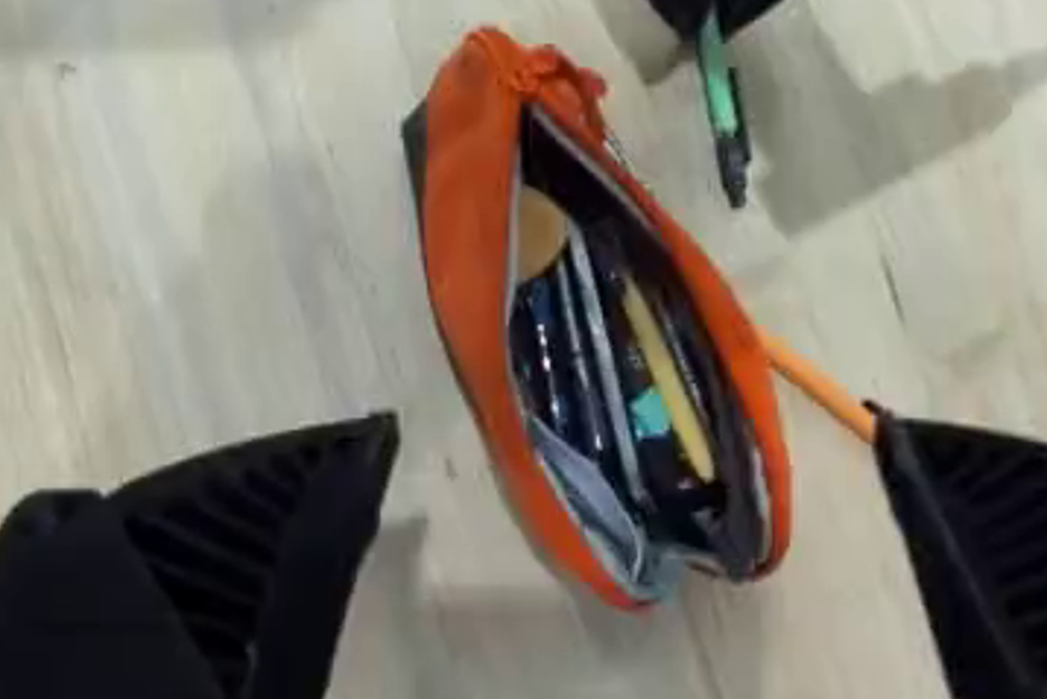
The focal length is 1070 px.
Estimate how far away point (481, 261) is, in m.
0.363
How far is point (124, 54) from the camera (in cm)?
42.8
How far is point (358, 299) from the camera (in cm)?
43.5
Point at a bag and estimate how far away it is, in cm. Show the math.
Position in the image: (609, 364)
Edges: (474, 32), (697, 570)
Apparent size = sqrt((697 - 474)^2 + (570 - 32)^2) = 582 px
True size ≈ 22.0 cm
Distance = focal length * true size / apparent size = 1070 * 22.0 / 582 = 40.4 cm
